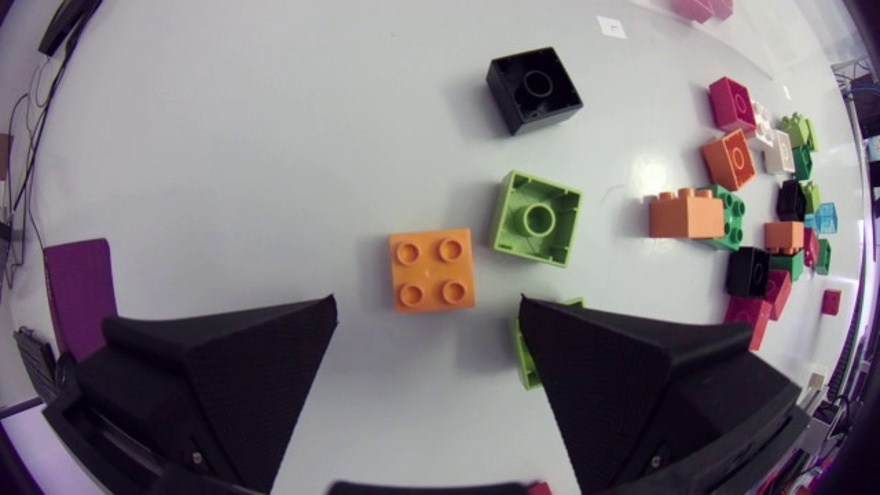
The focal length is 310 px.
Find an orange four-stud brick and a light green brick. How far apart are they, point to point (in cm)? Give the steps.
Orange four-stud brick: at (432, 268), depth ≈ 11.7 cm
Light green brick: at (535, 217), depth ≈ 12.2 cm
Difference in the image plane ≈ 4.6 cm
Depth difference = 12.2 − 11.7 = 0.5 cm
Distance = √(difference in the image plane² + depth difference²) = √(4.6² + 0.5²) = 4.6 cm
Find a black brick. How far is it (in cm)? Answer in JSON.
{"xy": [535, 90], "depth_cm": 12.4}
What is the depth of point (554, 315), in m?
0.084
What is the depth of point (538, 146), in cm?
13.7
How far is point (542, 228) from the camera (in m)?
0.118
